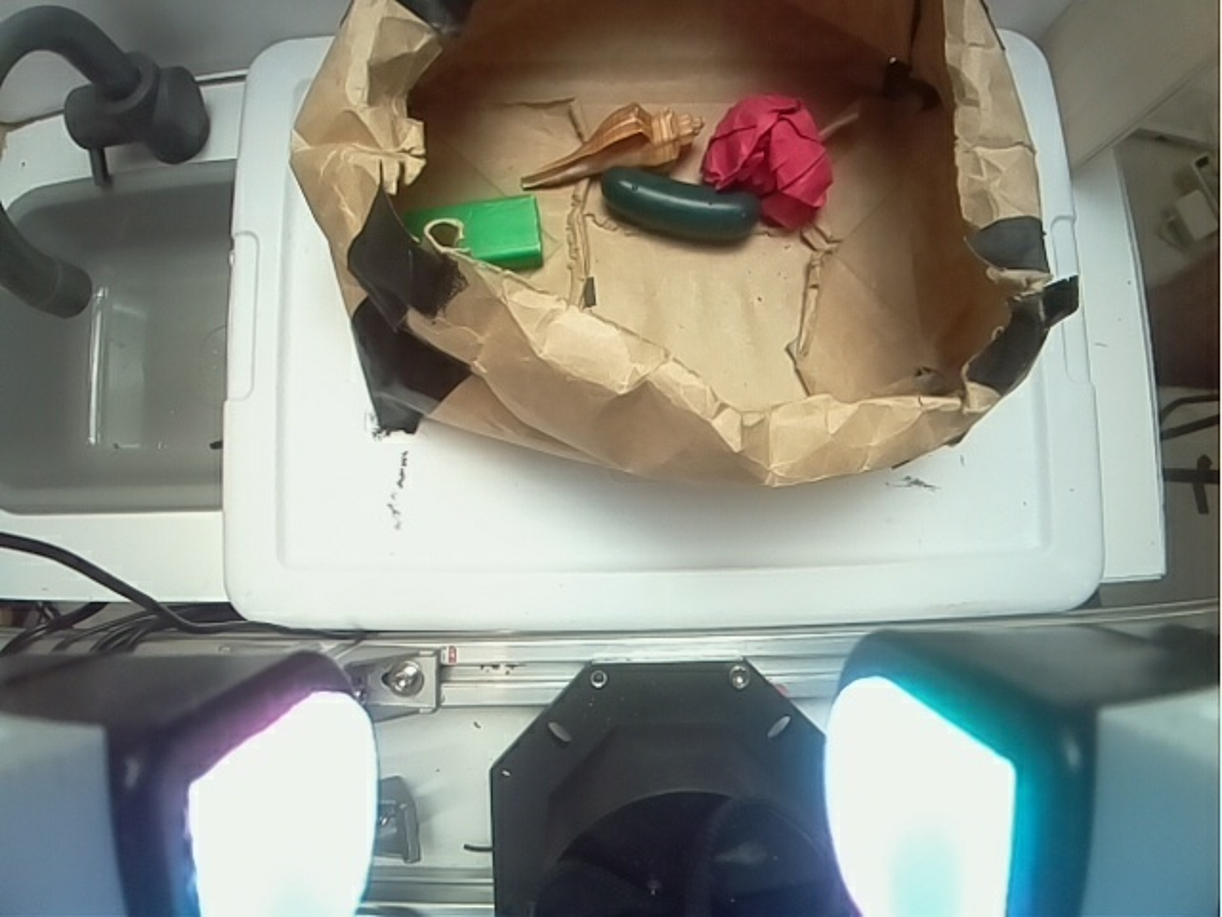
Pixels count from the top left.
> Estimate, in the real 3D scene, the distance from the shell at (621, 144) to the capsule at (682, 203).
About 3.9 cm apart.
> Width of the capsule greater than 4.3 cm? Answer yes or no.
no
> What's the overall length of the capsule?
Approximately 7.2 cm.
